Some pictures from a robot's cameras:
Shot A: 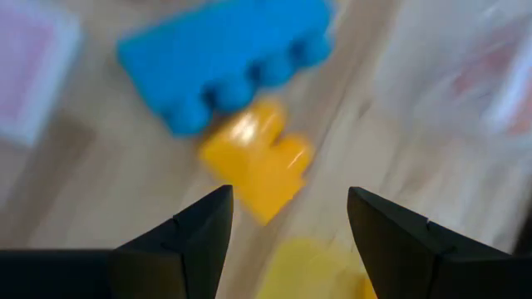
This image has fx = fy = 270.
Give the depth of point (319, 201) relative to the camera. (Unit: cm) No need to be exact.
About 22cm.
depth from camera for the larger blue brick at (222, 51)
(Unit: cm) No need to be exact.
It's 15cm away.
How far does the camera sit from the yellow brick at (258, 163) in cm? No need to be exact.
Looks like 17cm.
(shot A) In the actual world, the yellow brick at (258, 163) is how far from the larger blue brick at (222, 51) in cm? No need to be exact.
approx 7cm
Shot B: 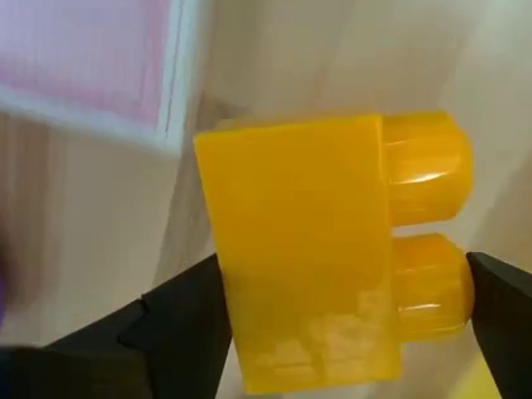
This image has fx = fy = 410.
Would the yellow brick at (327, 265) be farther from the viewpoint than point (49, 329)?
No
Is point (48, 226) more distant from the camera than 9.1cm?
Yes
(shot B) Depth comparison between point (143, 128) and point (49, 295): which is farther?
The more distant is point (49, 295).
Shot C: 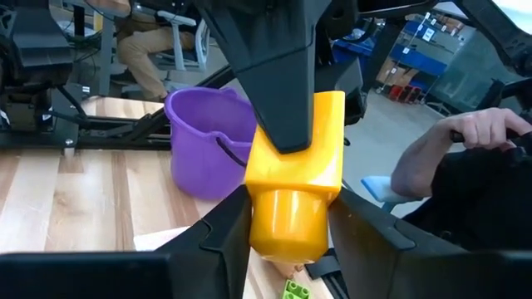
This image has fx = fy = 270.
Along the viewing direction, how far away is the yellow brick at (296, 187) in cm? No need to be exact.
Estimated at 9cm.
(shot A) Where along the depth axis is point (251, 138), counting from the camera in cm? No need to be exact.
I'd estimate 16cm.
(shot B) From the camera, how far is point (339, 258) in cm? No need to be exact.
Maybe 9cm.
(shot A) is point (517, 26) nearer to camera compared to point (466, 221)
Yes
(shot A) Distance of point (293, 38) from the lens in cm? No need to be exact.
I'd estimate 17cm.
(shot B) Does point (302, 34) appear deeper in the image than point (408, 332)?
Yes
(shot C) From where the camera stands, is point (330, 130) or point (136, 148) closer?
Going with point (330, 130).
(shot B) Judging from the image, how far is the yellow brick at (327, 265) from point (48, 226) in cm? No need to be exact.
I get 16cm.
